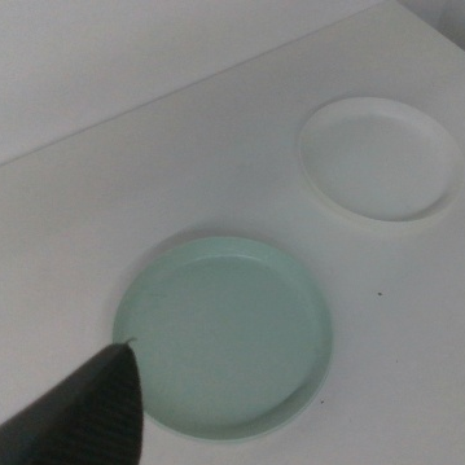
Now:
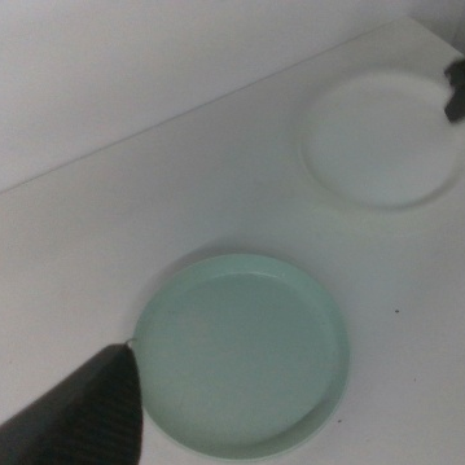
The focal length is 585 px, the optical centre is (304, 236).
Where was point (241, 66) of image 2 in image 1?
[226, 47]
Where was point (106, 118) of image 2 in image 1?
[89, 98]
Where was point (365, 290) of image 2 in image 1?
[350, 273]
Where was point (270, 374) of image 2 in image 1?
[254, 356]
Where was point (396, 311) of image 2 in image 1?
[380, 294]
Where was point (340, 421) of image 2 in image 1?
[323, 402]
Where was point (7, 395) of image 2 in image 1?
out of view
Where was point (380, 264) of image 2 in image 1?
[364, 247]
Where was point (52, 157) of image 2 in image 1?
[33, 137]
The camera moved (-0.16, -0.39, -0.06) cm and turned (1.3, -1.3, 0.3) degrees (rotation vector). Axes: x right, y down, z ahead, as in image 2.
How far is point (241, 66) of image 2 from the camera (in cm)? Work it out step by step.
In image 1: (226, 47)
Lens distortion: small
With the camera's turn undone = (226, 47) rotated by (-1.3, 1.3, -0.3) degrees = (239, 62)
Disparity in y = 62 - 66 = -4 px, too small to triangulate
Depth by eye ≈ 71.4 cm
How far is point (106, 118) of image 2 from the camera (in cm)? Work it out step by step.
In image 1: (89, 98)
Lens distortion: small
With the camera's turn undone = (89, 98) rotated by (-1.3, 1.3, -0.3) degrees = (104, 114)
Disparity in y = 114 - 118 = -4 px, too small to triangulate
Depth by eye ≈ 63.1 cm
